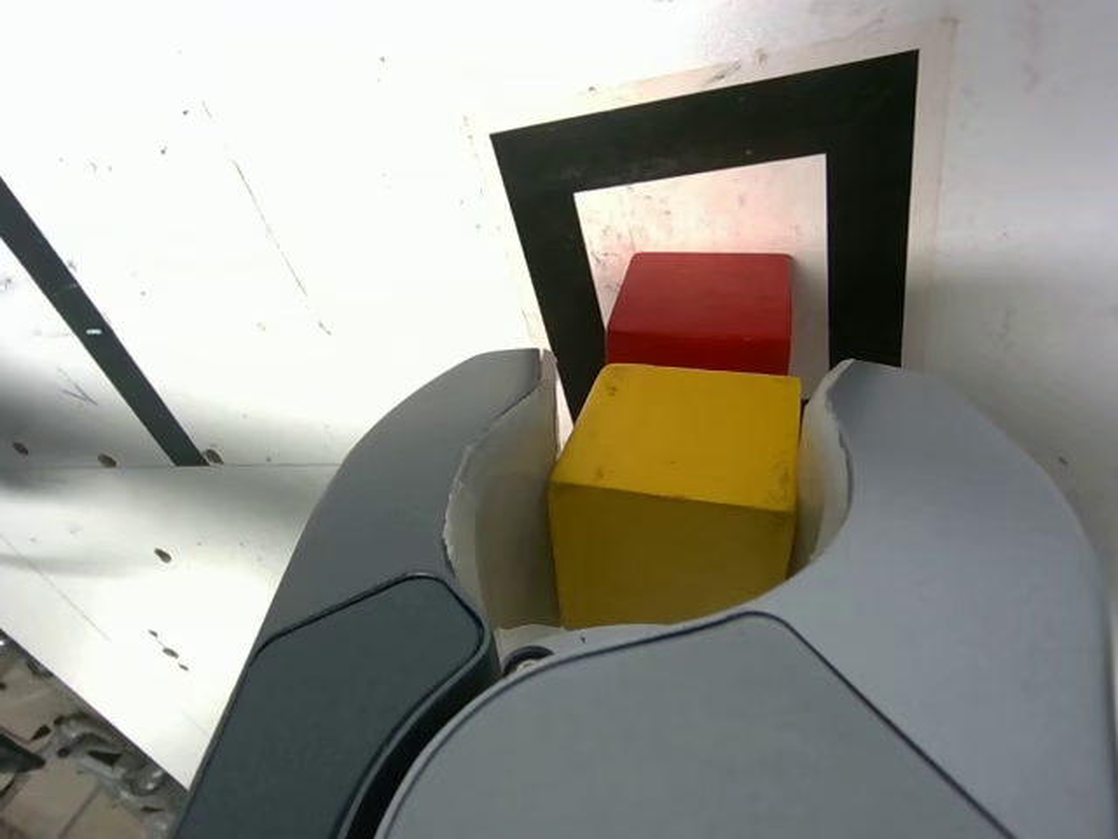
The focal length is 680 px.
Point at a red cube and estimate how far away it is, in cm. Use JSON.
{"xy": [703, 313], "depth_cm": 15.8}
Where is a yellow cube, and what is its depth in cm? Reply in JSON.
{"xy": [682, 495], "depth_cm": 10.6}
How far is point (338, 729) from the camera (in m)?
0.061
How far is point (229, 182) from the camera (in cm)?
20.1
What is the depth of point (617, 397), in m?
0.126
